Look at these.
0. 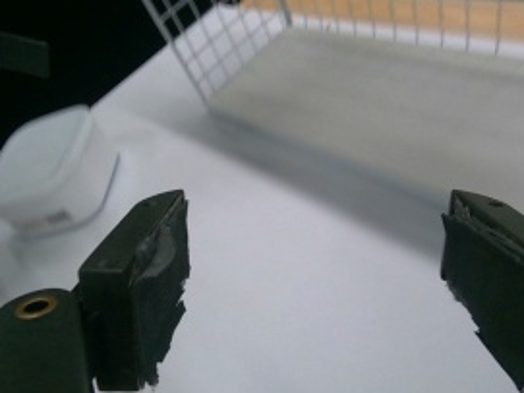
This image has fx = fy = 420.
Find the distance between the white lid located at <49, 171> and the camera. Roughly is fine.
40cm
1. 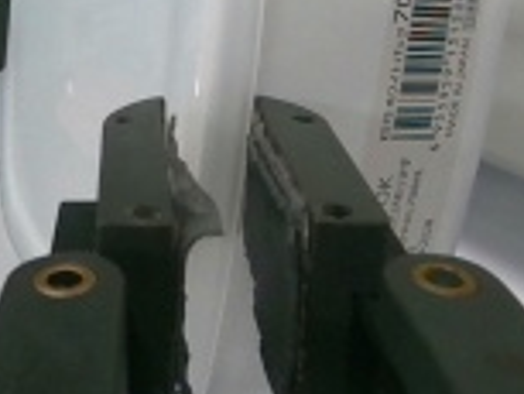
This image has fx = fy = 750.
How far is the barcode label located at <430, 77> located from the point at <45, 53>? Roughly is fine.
9cm
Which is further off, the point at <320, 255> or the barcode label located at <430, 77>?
the barcode label located at <430, 77>
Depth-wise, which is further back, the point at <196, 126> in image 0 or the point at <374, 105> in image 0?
the point at <196, 126> in image 0
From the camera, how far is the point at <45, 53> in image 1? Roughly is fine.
18cm
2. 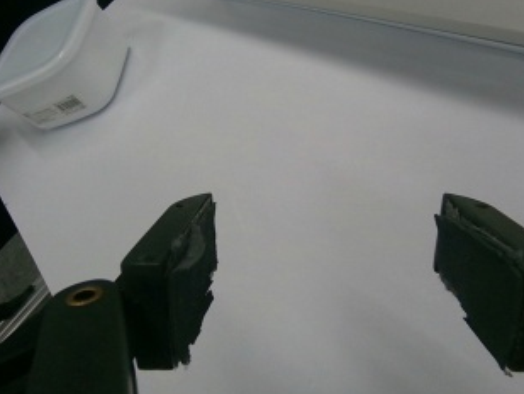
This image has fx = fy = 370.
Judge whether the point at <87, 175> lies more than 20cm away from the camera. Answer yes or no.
yes
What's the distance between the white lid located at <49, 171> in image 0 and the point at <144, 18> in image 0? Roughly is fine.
89cm
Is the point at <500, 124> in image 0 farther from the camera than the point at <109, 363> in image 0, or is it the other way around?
the point at <500, 124> in image 0
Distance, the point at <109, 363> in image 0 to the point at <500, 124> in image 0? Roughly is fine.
32cm
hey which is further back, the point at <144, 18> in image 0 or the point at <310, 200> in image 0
the point at <144, 18> in image 0
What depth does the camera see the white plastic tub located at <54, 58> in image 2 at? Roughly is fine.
34cm
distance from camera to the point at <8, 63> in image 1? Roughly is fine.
20cm
